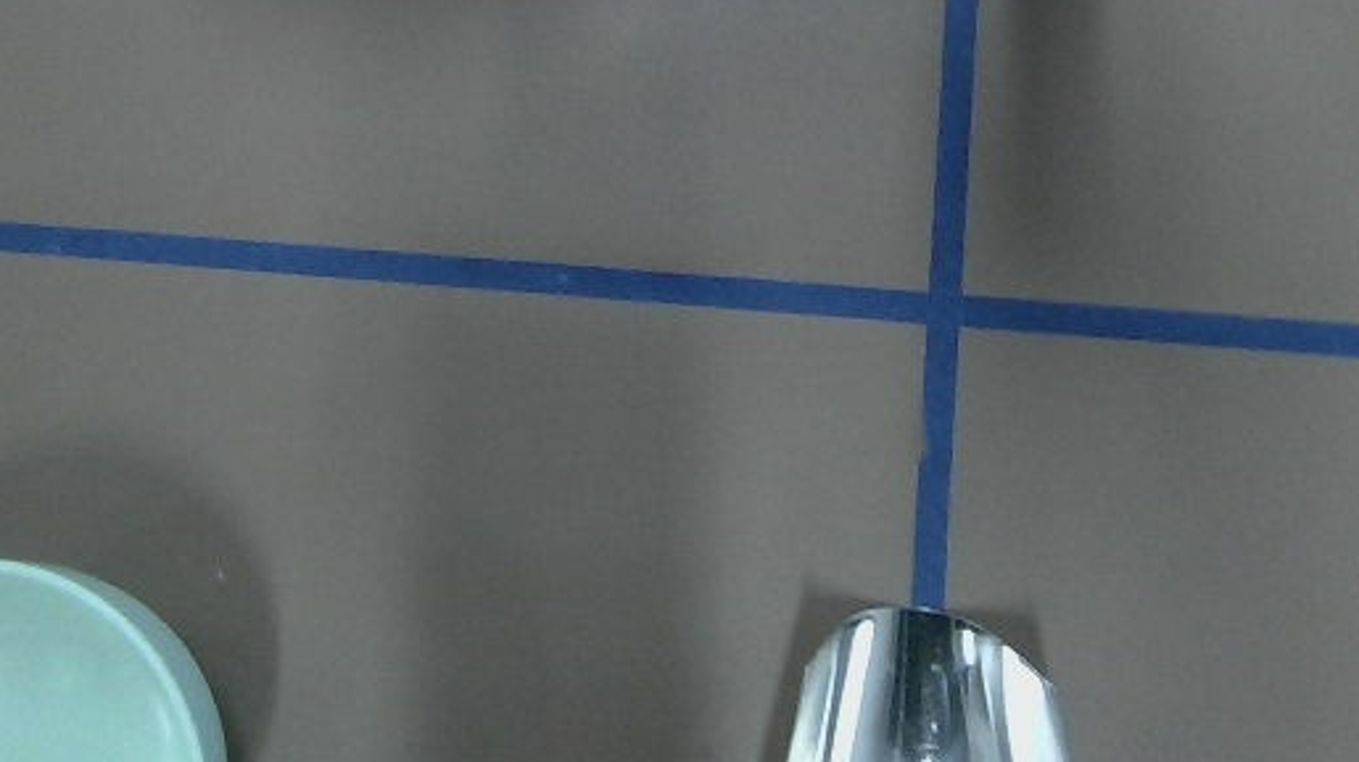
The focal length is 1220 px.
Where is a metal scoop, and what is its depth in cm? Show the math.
Pixel: (927, 747)
Edges: (795, 729), (1062, 729)
Apparent span = 1062 - 795 = 267 px
Actual span ~ 7.6 cm
Depth = focal length * actual span / apparent span = 1220 * 7.6 / 267 = 34.7 cm
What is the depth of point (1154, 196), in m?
0.377
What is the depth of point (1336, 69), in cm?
37.6
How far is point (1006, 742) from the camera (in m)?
0.346
